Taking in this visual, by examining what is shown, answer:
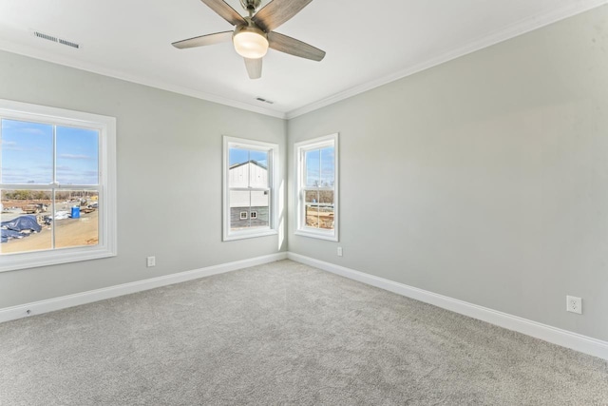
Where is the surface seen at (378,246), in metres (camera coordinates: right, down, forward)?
(0.99, 0.58, 3.48)

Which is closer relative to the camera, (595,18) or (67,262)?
(595,18)

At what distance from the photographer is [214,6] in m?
1.62

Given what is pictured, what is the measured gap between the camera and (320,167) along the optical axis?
14.5ft

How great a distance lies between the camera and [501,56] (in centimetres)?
242

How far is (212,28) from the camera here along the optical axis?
237cm

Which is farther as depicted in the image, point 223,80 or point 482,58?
point 223,80

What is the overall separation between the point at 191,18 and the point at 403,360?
3214 millimetres

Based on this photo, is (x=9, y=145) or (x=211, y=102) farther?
(x=211, y=102)

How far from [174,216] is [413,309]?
3208 mm

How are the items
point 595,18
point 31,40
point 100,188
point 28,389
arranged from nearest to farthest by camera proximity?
point 28,389 → point 595,18 → point 31,40 → point 100,188

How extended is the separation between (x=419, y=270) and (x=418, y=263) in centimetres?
8

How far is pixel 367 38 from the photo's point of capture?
251 centimetres

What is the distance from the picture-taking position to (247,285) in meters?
3.54

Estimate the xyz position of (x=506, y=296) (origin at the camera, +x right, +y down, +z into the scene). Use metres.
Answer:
(1.86, 0.86, 2.42)

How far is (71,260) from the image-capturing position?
9.51ft

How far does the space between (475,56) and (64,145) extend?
4.43 metres

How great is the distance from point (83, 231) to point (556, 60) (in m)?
4.94

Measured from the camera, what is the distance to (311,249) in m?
4.48

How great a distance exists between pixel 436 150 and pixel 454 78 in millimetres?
743

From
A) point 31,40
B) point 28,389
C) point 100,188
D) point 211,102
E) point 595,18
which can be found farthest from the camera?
point 211,102

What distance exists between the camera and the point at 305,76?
3.31m

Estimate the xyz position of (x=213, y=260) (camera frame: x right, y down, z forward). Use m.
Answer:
(-1.38, 0.87, 4.01)
